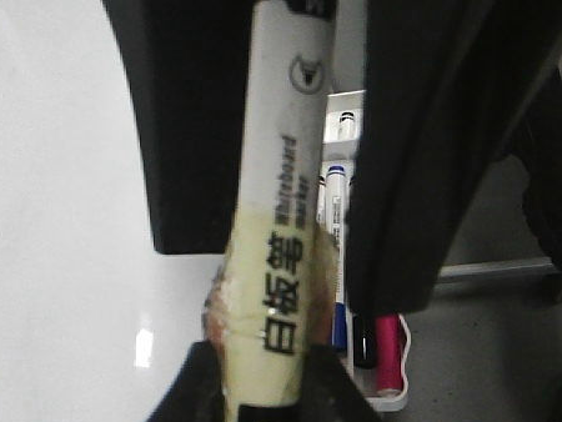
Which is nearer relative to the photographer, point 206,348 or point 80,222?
point 206,348

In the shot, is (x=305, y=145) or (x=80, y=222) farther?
(x=80, y=222)

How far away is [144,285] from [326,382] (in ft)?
0.509

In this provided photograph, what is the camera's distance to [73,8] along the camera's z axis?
28.9 centimetres

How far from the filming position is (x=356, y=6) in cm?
19.6

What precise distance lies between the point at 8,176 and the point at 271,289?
6.92 inches

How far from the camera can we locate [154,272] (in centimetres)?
24.3

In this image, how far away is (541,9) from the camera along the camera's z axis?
0.088 m

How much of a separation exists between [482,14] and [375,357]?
0.341 metres

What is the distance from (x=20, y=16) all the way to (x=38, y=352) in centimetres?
15.3

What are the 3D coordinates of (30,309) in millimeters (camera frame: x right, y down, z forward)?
(-89, 35, 218)

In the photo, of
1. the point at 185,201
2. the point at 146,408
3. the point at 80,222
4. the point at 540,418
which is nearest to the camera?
the point at 185,201

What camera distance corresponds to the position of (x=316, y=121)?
3.94 inches

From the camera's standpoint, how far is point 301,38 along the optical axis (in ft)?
0.323

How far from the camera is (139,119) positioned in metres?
0.112

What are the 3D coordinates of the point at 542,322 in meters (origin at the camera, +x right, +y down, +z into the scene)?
(0.451, 0.193, 1.084)

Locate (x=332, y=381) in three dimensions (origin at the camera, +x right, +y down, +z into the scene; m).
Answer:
(0.008, 0.027, 0.098)

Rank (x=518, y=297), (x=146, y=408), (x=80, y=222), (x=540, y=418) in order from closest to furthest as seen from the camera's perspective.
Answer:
1. (x=146, y=408)
2. (x=80, y=222)
3. (x=540, y=418)
4. (x=518, y=297)

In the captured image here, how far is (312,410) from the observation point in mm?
93

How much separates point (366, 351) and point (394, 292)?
304 mm

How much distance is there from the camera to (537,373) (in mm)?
1045

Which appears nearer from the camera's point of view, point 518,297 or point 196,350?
point 196,350

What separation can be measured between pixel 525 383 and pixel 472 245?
0.856 ft
